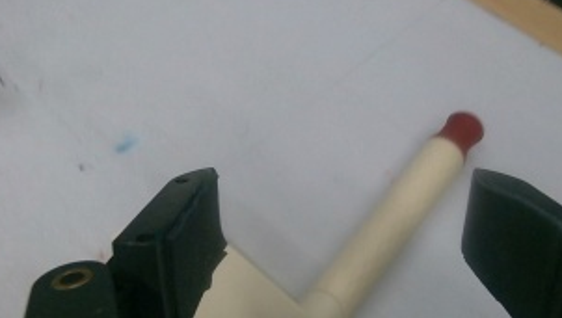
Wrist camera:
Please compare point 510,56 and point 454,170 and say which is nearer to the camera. The nearer one is point 454,170.
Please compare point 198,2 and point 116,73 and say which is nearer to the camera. The nearer one is point 116,73.
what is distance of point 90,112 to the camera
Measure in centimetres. Somewhere near 22.2 cm.
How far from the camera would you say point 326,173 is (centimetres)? Around 21.2 cm.
